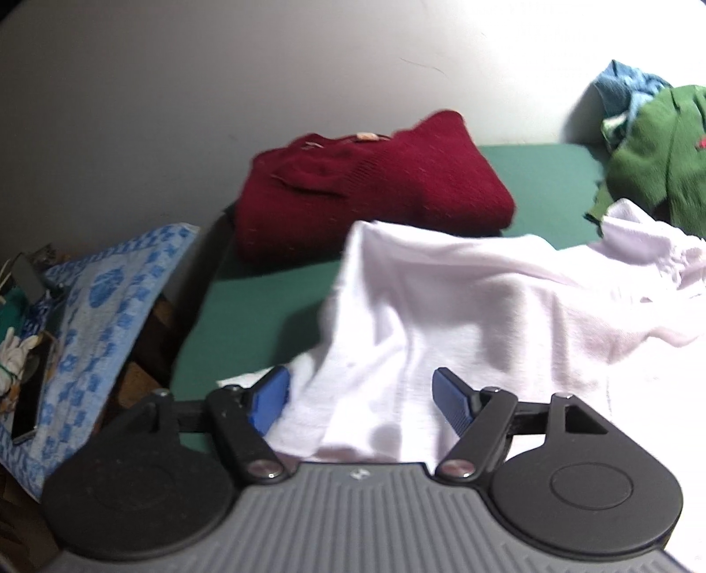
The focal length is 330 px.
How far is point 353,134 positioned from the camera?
1.303 ft

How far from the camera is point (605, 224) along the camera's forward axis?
0.826 ft

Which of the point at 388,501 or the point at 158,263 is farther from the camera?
the point at 158,263

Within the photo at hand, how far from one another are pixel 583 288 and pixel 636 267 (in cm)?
10.8

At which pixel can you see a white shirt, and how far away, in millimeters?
[476,316], 195 millimeters

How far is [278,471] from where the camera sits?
58mm

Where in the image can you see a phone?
[30, 401]

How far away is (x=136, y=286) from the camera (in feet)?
1.174

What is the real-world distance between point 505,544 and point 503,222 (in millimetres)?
284

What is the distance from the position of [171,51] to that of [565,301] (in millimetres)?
540

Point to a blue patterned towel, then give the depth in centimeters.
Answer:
(100,303), 35.4 centimeters

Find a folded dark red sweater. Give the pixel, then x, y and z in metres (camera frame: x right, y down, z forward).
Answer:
(366,184), at (0.003, -0.094, 0.275)

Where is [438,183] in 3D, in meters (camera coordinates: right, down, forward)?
(0.065, -0.096, 0.272)

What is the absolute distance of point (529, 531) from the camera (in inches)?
1.56

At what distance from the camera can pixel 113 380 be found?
27.4 cm

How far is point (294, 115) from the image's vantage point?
0.413m

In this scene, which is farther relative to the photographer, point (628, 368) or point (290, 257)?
point (290, 257)

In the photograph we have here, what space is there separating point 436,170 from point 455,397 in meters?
0.228

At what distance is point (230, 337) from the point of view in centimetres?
26.1

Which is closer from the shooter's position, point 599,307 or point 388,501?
point 388,501

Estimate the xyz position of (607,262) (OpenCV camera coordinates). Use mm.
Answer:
(218, -27, 236)
